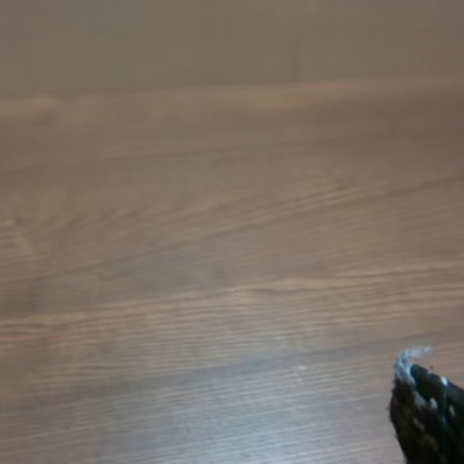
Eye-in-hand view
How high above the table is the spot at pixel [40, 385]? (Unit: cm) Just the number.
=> 0.0
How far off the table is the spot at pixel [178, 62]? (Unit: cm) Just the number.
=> 3.4
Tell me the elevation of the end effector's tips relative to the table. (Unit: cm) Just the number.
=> 21.3
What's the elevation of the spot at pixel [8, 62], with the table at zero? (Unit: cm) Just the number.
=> 4.8
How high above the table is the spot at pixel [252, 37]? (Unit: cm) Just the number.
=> 6.5
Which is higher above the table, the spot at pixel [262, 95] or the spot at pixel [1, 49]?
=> spot at pixel [1, 49]
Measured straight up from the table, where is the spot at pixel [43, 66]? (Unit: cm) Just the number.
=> 4.1
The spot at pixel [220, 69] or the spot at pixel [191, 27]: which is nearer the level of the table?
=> spot at pixel [220, 69]
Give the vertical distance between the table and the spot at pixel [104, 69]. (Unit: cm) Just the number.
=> 3.1
